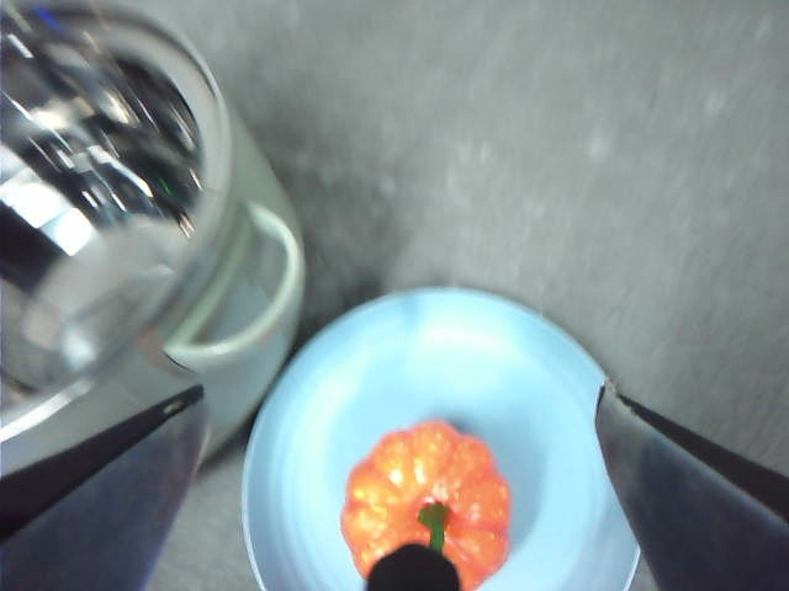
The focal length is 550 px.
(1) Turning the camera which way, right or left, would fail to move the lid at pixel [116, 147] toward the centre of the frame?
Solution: right
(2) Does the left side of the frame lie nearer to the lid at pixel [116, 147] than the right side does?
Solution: yes
